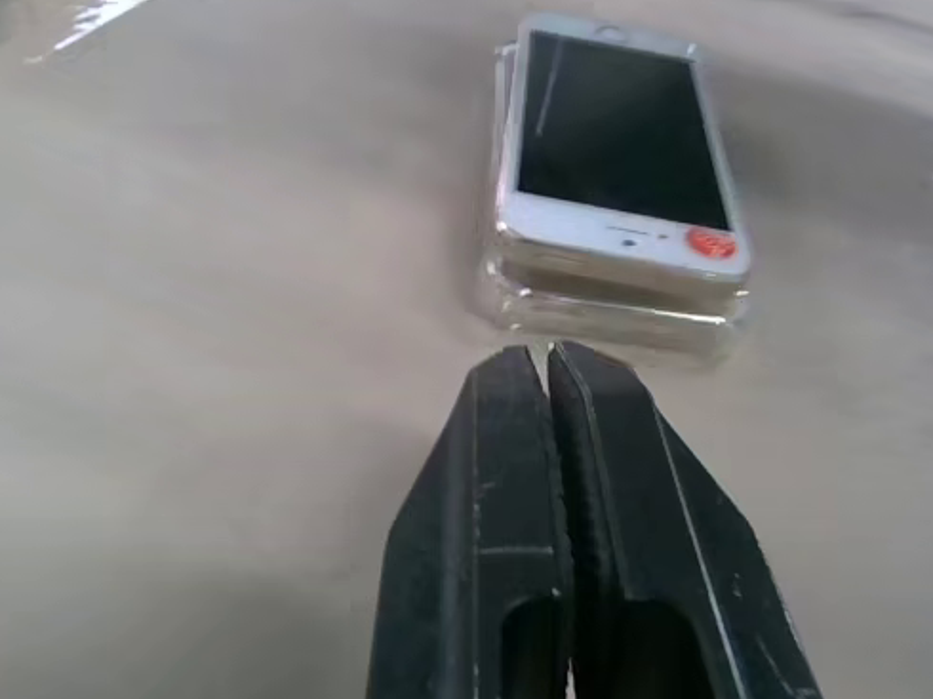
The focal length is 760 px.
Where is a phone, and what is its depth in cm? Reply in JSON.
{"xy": [627, 221], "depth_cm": 15.6}
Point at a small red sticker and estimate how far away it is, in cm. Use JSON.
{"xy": [720, 246], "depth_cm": 15.4}
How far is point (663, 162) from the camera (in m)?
0.176
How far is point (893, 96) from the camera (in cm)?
26.8
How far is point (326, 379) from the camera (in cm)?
12.9
